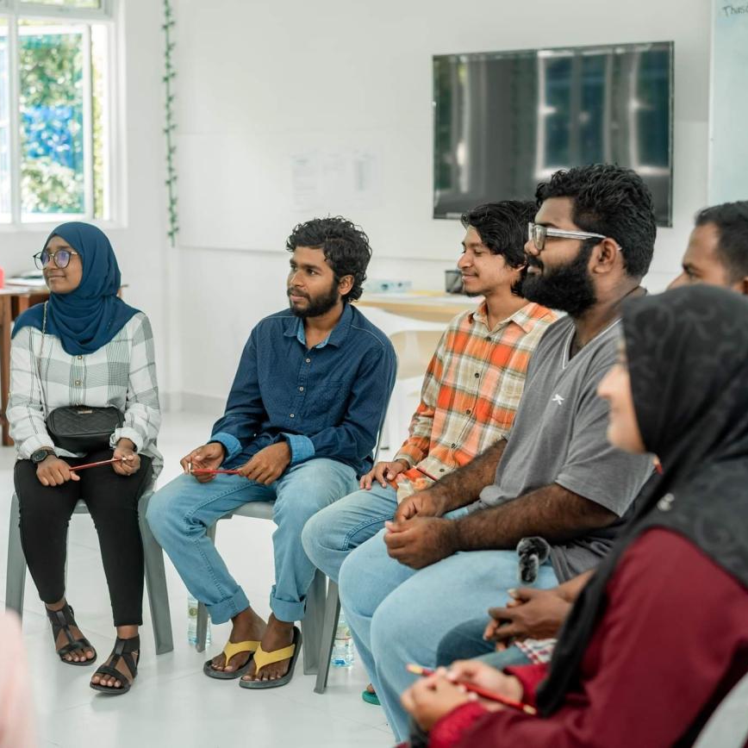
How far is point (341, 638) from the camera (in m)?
3.56
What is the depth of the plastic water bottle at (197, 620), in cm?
370.8
